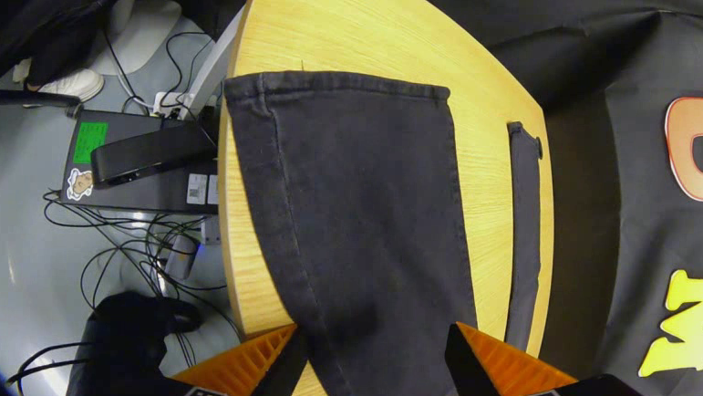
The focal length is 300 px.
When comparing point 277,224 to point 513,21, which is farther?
point 513,21

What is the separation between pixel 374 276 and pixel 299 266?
4.9 centimetres

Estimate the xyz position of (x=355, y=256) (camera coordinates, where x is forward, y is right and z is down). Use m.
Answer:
(0.154, 0.002, 0.036)

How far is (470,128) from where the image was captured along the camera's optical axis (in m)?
0.280

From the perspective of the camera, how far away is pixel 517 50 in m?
0.600

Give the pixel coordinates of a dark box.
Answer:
(142, 166)

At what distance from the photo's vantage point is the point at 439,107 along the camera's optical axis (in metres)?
0.229

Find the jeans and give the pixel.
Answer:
(350, 222)

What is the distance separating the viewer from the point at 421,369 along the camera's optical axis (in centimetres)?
18.3

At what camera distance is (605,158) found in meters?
0.469

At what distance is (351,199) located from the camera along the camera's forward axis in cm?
15.7

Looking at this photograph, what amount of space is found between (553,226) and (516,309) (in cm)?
36.2

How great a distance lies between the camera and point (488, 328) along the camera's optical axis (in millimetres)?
297

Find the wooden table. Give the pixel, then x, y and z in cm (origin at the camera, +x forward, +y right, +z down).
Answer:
[350,20], at (17.3, -0.5, -14.4)

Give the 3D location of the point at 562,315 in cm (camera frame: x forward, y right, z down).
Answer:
(55.2, 53.8, 34.0)

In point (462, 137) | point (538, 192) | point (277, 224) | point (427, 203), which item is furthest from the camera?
point (538, 192)

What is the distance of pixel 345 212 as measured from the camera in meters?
0.153

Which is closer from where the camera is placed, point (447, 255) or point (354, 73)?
point (354, 73)

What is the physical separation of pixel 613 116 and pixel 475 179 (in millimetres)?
530

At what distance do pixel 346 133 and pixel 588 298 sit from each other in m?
0.730
